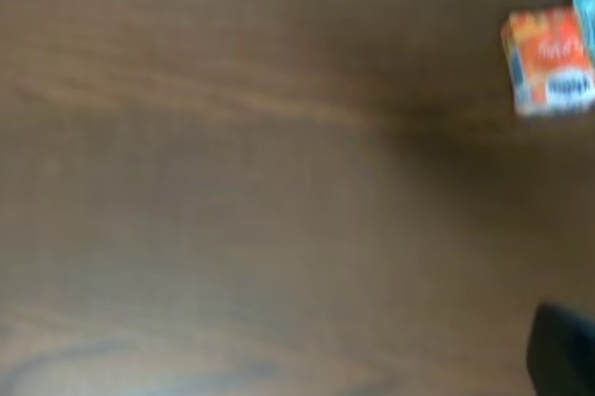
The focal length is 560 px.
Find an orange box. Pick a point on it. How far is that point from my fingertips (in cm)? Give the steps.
Where the fingertips would meet: pixel (228, 363), depth ≈ 9.5 cm
Orange box: pixel (556, 84), depth ≈ 40.5 cm
Ahead = object depth - fingertip depth = 40.5 - 9.5 = 31.0 cm
Right of the fingertips ≈ 23.9 cm
Down from the fingertips ≈ -8.9 cm
Total distance = √(ahead² + right² + down²) = √(31.0² + 23.9² + (-8.9)²) = 40.1 cm
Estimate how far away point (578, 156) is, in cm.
41.5
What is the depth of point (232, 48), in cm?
45.9
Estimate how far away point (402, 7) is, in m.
0.46
